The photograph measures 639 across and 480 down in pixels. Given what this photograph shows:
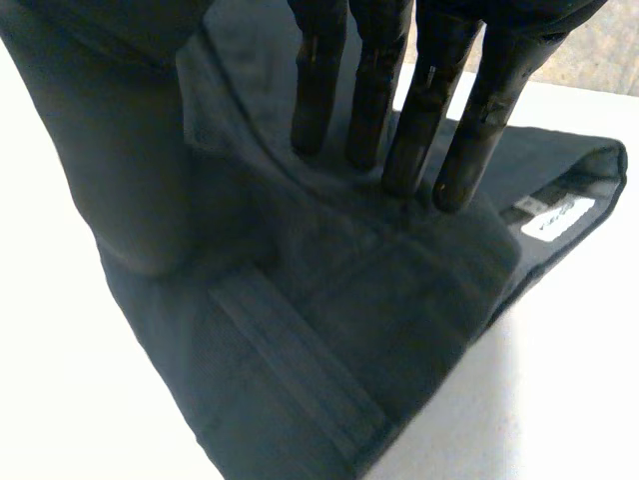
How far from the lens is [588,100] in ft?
1.830

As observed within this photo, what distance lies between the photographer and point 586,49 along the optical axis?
59.7 cm

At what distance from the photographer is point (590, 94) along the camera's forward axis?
0.586 meters

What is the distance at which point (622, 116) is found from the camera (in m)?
0.487
